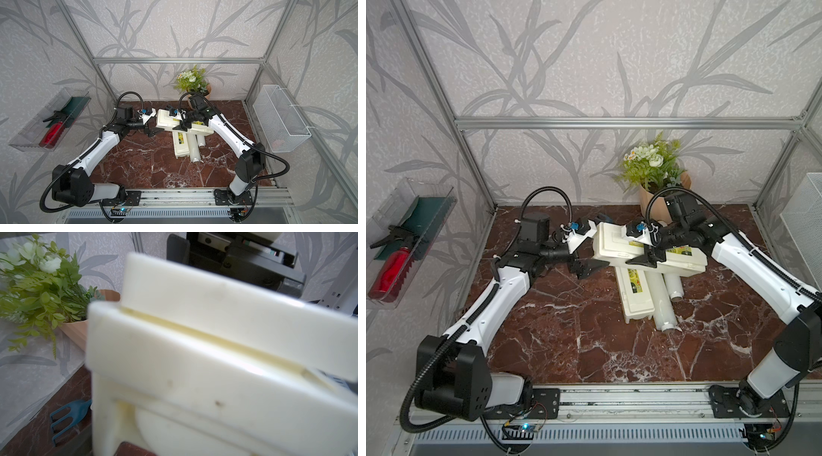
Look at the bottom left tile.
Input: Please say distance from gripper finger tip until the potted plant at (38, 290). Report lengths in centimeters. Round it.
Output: 34 centimeters
